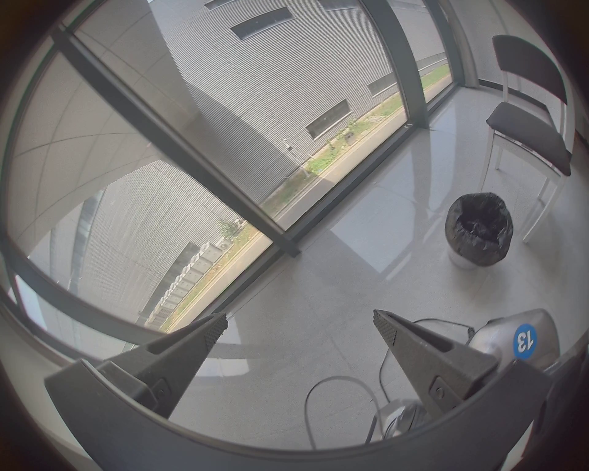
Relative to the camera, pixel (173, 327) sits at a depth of 85.5 cm.
